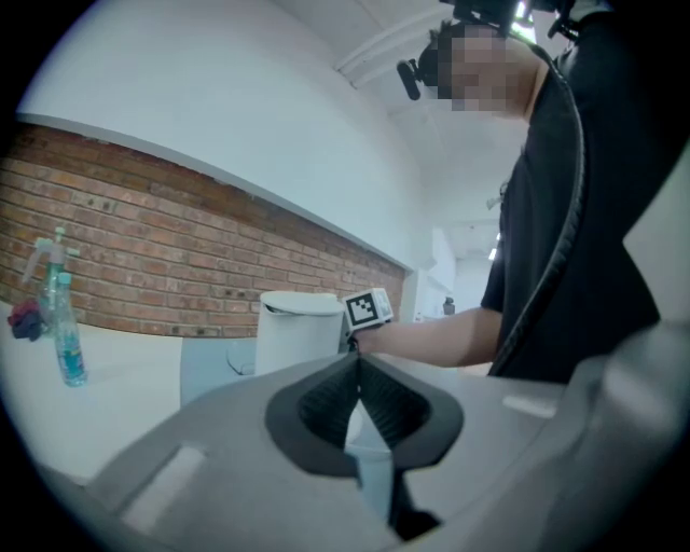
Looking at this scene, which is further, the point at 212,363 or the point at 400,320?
the point at 400,320

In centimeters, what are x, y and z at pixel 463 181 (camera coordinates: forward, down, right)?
(184.5, -127.7, 160.1)

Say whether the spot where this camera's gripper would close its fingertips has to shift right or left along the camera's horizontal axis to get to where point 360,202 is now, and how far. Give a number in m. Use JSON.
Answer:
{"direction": "right", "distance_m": 0.071}

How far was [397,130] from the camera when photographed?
1.600 m

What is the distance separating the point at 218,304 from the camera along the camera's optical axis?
23.26 inches

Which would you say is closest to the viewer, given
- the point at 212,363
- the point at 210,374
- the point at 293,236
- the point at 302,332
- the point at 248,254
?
the point at 302,332

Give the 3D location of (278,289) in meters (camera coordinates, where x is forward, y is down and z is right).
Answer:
(0.820, 0.094, -0.377)

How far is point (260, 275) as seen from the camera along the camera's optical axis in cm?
74.2

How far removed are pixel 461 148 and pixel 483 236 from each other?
2753 millimetres

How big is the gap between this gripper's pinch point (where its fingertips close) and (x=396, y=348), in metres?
0.185

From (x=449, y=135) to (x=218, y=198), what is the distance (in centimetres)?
272.6

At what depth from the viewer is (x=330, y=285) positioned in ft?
3.613

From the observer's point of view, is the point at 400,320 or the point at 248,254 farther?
the point at 400,320

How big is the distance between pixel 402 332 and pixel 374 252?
1200mm

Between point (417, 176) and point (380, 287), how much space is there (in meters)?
1.809

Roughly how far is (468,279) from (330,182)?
5.491m

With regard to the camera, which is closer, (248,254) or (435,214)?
(248,254)

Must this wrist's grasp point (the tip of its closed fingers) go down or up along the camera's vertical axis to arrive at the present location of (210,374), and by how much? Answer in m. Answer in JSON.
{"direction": "down", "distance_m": 0.255}

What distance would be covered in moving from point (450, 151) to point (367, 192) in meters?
1.964

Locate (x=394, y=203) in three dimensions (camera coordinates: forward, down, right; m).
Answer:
(1.503, -0.679, 0.438)

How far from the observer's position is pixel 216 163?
43.3 cm

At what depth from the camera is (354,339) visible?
0.294 metres

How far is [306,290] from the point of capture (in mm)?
955

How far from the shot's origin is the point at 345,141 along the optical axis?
0.951 metres

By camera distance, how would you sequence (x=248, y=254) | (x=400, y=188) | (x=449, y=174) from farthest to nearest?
(x=449, y=174) > (x=400, y=188) > (x=248, y=254)

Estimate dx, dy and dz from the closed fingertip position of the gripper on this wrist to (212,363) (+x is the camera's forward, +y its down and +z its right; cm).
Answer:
(29.3, 25.4, -46.3)

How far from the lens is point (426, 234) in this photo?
6.608 feet
